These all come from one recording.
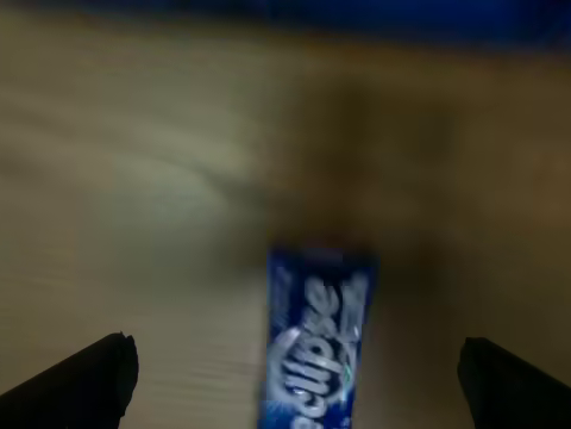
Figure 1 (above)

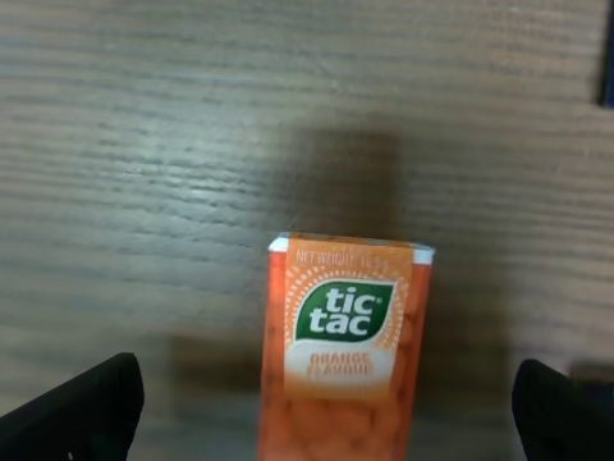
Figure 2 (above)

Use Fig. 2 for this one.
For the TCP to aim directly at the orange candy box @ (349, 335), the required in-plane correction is 1 cm right and 2 cm up.
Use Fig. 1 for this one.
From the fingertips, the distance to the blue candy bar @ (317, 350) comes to 6 cm.
